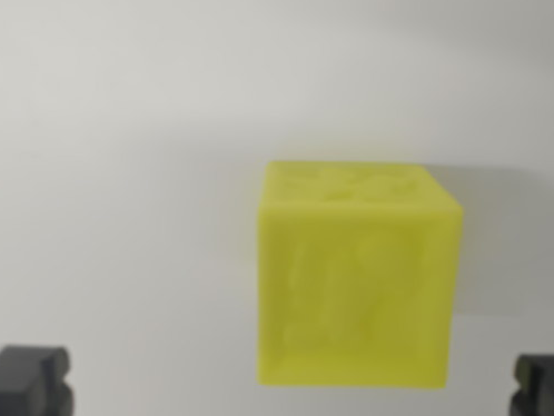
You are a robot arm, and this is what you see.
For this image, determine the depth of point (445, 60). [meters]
0.187
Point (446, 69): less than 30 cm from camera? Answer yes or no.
Yes.
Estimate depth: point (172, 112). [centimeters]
19.6
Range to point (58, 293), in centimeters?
21.6
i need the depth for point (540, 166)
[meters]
0.195
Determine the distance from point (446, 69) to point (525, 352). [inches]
4.4
